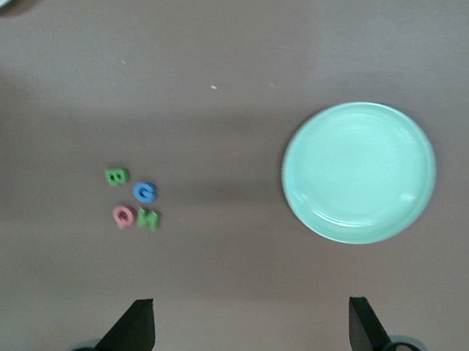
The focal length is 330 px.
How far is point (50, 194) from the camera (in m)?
0.539
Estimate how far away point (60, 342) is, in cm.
63.0
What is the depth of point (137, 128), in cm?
48.9
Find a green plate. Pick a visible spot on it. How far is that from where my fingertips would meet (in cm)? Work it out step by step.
Where the fingertips would meet: at (251, 303), depth ~ 16.4 cm
Green plate: at (359, 160), depth ~ 45.9 cm
Forward = object depth - fingertip depth = 45.9 - 16.4 = 29.5 cm
Right of the fingertips ~ 13.1 cm
Down from the fingertips ~ -9.1 cm
Straight-line distance = sqrt(forward**2 + right**2 + down**2) = sqrt(29.5**2 + 13.1**2 + (-9.1)**2) = 33.5 cm
